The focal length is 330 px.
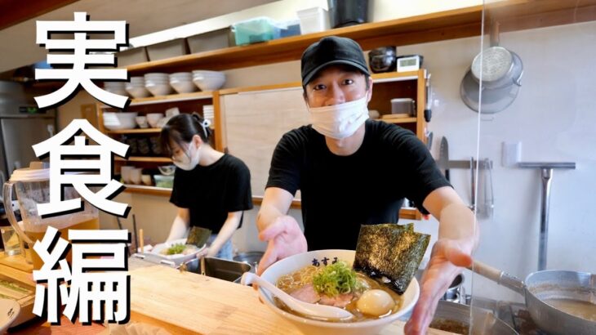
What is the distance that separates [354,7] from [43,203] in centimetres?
213

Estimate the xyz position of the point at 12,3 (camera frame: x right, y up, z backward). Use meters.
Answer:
(-1.57, 0.90, -1.79)

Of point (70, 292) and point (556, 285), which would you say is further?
point (556, 285)

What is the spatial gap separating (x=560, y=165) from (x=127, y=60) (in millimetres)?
3948

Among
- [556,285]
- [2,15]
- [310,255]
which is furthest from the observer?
[2,15]

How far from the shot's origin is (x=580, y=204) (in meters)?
1.79

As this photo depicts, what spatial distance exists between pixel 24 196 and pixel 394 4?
8.02 ft

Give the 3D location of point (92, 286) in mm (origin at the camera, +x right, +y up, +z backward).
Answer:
(-649, -375, -1029)

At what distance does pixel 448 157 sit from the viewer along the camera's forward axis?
7.58 ft

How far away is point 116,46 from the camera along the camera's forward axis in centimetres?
166

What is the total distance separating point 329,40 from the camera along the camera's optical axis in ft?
3.85

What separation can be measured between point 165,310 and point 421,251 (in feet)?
2.48

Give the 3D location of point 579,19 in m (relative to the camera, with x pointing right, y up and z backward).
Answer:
(1.54, 0.81, -1.79)

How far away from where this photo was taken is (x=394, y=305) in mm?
671

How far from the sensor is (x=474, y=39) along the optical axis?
7.13 ft

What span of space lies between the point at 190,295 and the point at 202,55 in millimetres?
2393

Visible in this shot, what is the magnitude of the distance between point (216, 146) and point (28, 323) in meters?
2.18

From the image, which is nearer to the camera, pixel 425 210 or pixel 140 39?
pixel 425 210

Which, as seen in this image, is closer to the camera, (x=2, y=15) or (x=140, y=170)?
(x=2, y=15)

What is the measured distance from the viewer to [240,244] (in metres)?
3.24

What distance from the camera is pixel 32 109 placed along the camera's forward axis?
466 cm

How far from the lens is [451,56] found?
7.38ft

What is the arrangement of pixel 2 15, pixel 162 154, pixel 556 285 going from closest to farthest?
1. pixel 556 285
2. pixel 2 15
3. pixel 162 154
